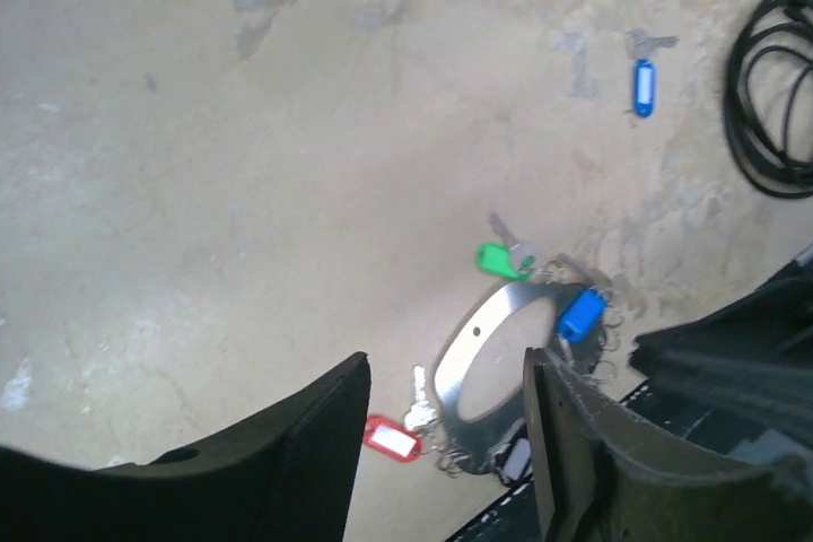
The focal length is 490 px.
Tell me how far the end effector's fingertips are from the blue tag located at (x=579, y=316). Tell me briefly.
Around 252 mm, I'd say.
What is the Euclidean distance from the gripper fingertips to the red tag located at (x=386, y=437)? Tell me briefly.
That's about 222 mm.
